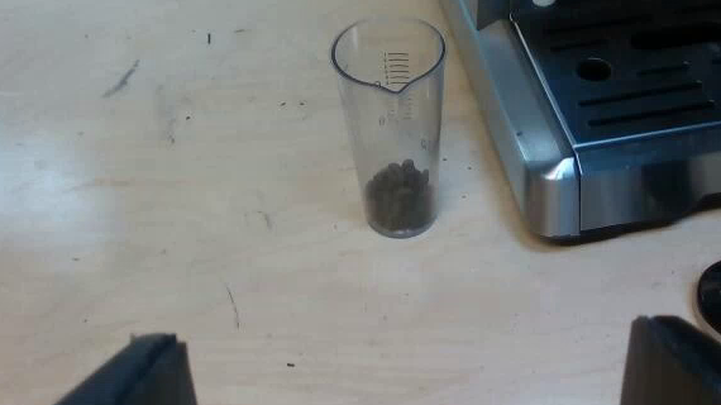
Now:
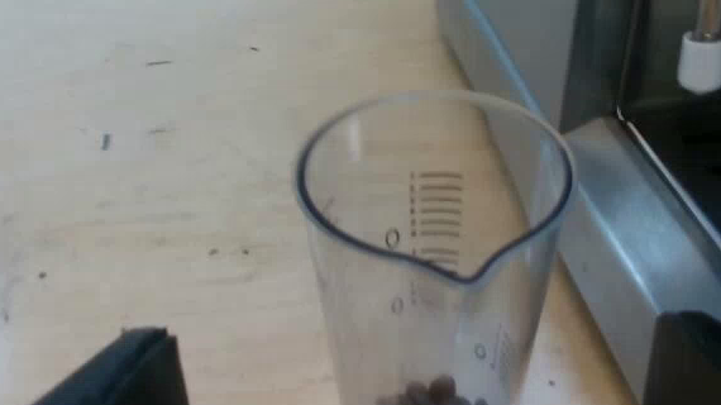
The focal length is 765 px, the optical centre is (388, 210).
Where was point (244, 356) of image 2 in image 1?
[305, 158]
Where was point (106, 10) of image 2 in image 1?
out of view
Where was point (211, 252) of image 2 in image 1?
[281, 104]
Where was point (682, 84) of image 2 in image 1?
[534, 2]
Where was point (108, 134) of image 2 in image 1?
[209, 33]
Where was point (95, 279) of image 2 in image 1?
[217, 120]
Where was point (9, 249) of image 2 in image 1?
[165, 105]
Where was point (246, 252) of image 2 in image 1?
[301, 104]
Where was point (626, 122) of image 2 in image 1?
[513, 22]
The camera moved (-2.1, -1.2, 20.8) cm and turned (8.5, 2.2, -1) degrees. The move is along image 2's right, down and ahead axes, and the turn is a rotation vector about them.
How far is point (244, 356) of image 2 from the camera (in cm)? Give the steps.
Same point in image 1: (305, 158)
Lens distortion: small
Without the rotation = (305, 158) rotated by (-8.5, -2.2, 1) degrees = (275, 270)
Shift in y = 270 - 356 = -86 px
Pixels from centre = 270 - 210 = 60 px
Depth = (focal length * move down - pixels from centre * move ahead) / shift = (765 * (-1.2) - 60 * 20.8) / (-86) = (-918 - 1248) / (-86) = -2166 / (-86) = 25.2 cm
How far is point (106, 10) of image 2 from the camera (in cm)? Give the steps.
Same point in image 1: out of view, so can't triangulate
Depth by eye ≈ 44.3 cm
